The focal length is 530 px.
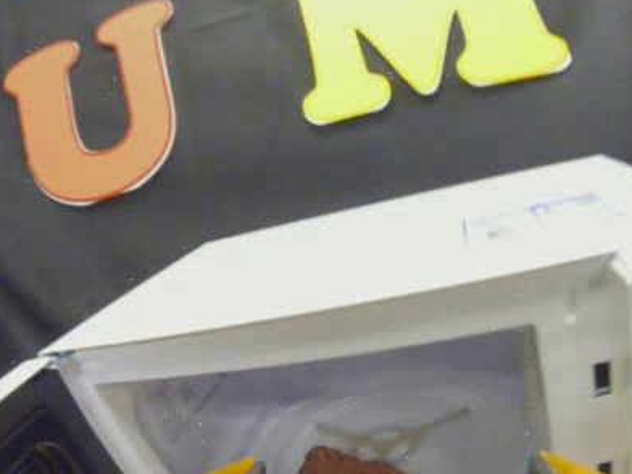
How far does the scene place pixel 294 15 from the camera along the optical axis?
65.4 centimetres

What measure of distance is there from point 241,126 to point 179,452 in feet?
1.619

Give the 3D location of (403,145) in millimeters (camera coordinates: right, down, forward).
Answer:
(112, -135, 655)

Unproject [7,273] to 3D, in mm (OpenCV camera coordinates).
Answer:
(-550, 62, 795)

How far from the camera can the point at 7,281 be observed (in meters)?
0.801

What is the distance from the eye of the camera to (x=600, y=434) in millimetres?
225

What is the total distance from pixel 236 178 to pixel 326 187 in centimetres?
12.7

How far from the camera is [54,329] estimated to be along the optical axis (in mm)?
807

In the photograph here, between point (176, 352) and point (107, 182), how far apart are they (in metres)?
0.550

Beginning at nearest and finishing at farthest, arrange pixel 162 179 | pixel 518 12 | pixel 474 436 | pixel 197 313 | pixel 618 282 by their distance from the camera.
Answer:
pixel 618 282
pixel 197 313
pixel 474 436
pixel 518 12
pixel 162 179

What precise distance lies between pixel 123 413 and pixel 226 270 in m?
0.153

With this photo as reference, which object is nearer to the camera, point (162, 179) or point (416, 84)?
point (416, 84)

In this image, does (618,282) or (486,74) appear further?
(486,74)

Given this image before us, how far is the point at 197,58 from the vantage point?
68.6 centimetres

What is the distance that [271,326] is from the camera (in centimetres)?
25.5

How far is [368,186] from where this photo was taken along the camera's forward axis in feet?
2.215

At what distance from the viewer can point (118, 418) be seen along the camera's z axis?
29.1 centimetres
